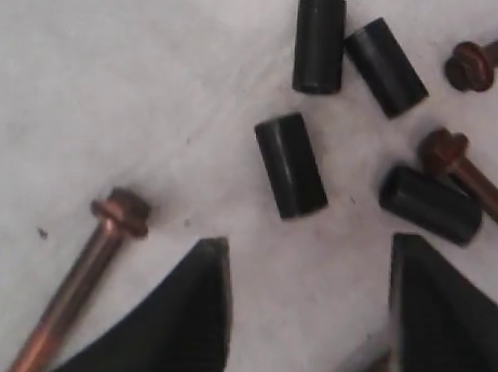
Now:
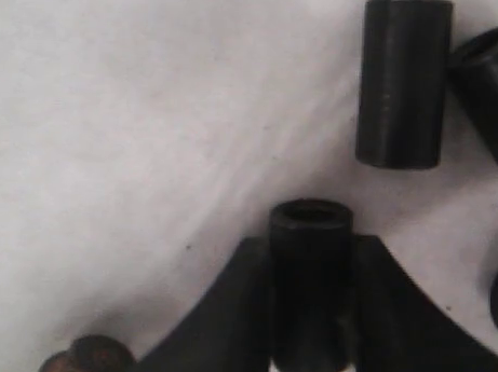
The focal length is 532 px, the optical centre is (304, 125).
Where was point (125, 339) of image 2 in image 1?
[145, 197]
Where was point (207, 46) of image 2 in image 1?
[208, 21]
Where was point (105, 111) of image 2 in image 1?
[145, 53]
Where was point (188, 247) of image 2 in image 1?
[187, 142]
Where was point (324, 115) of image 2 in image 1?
[274, 68]
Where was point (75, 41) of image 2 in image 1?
[133, 11]
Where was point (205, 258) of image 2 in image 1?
[198, 151]
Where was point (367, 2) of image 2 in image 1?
out of view
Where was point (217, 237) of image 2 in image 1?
[206, 138]
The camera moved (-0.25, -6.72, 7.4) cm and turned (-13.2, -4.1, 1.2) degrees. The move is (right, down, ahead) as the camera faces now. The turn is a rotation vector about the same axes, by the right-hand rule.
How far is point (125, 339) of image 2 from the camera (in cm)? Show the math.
Same point in image 1: (145, 197)
Lens distortion: small
Without the rotation = (145, 197) rotated by (13.2, 4.1, -1.2) degrees = (187, 76)
Disparity in y = 76 - 339 = -263 px
Pixels from centre = 76 - 125 = -49 px
Depth = (focal length · move down - pixels from centre · move ahead) / disparity = (532 · (-6.72) - (-49) · 7.4) / (-263) = (-3575.04 - (-362.6)) / (-263) = -3212.44 / (-263) = 12.2 cm
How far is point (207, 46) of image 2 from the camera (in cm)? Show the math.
Same point in image 1: (208, 21)
Lens distortion: small
Without the rotation = (208, 21) rotated by (13.2, 4.1, -1.2) degrees = (238, -111)
Disparity in y = -111 - 46 = -157 px
Pixels from centre = -111 - 125 = -236 px
Depth = (focal length · move down - pixels from centre · move ahead) / disparity = (532 · (-6.72) - (-236) · 7.4) / (-157) = (-3575.04 - (-1746.4)) / (-157) = -1828.64 / (-157) = 11.6 cm
